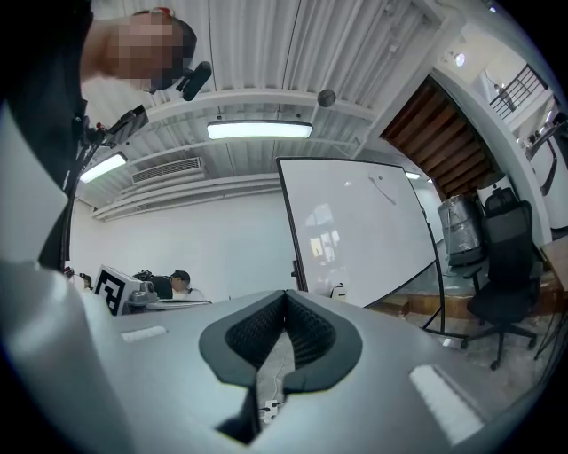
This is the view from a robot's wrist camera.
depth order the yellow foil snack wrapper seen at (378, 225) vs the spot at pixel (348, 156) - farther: not in view
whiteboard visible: 1
